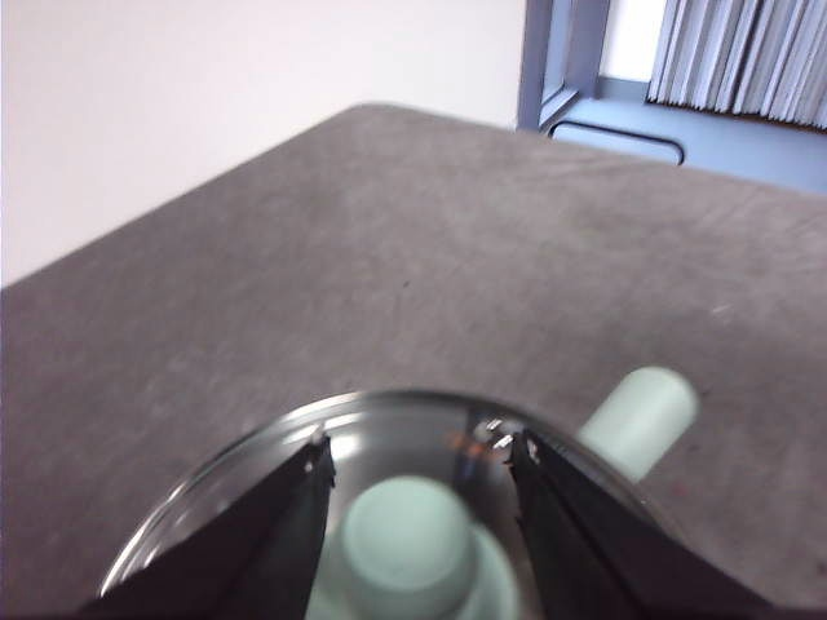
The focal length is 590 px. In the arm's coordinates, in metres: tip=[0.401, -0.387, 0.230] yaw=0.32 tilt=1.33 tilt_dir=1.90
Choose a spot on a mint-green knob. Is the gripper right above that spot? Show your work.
Mint-green knob: at (406, 535)
Spot straight below the gripper: (425, 464)
Error right in the picture ≈ -0.004 m
Error up in the picture ≈ -0.018 m
Picture right, in the arm's axes = (cos(yaw), sin(yaw)) = (cos(0.32), sin(0.32)) = (0.949, 0.315)
Picture up, in the arm's axes = (-sin(yaw), cos(yaw)) = (-0.315, 0.949)
Move = error right × picture right + error up × picture up = -0.004 × (0.949, 0.315) + (-0.018) × (-0.315, 0.949) = (0.002, -0.018) m
Goal = tip + move = (0.401, -0.387) + (0.002, -0.018) = (0.403, -0.405) m
Length of the move = √(0.002² + (-0.018)²) = 0.018 m
Lined up (within 0.02 m)? 0.018 < 0.02, so yes
